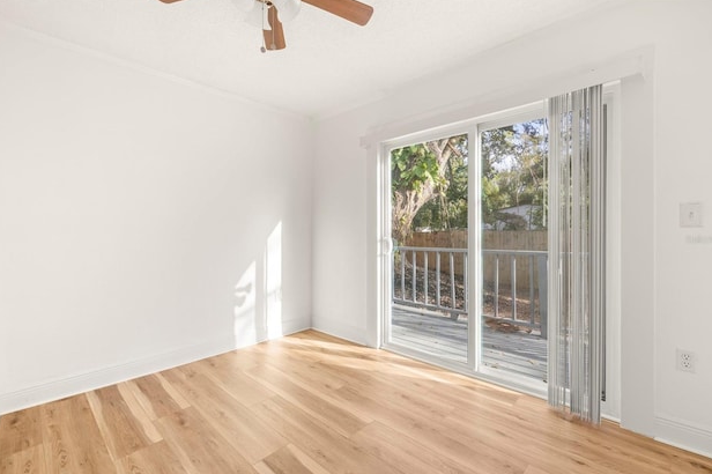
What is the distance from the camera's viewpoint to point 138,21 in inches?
85.6

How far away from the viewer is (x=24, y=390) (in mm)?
2244

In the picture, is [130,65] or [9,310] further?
[130,65]

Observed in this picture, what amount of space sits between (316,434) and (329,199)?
2.40m

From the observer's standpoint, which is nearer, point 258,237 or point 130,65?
point 130,65

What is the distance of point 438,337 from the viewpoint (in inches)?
136

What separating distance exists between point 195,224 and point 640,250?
318 centimetres

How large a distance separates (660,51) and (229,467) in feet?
10.1

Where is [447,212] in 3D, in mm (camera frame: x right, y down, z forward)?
(783, -211, 2974)

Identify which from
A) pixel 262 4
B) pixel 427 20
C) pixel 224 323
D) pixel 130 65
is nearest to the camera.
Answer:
pixel 262 4

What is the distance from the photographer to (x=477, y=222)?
8.79 feet

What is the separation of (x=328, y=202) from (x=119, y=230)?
6.32ft

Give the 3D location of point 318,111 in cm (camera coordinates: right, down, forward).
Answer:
(-41, -135, 378)

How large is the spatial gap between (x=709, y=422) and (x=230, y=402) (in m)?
2.67

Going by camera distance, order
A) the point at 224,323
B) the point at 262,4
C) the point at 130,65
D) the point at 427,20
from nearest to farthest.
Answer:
the point at 262,4
the point at 427,20
the point at 130,65
the point at 224,323

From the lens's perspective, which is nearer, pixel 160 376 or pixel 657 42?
pixel 657 42

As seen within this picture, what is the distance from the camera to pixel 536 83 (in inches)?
90.4

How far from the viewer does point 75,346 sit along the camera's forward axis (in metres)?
2.44

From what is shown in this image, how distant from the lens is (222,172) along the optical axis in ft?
10.6

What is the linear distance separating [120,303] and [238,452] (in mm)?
1571

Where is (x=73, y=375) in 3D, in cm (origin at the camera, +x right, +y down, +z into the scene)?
(-196, 96, 243)

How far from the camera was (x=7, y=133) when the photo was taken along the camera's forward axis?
2191 millimetres

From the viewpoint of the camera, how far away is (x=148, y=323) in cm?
279
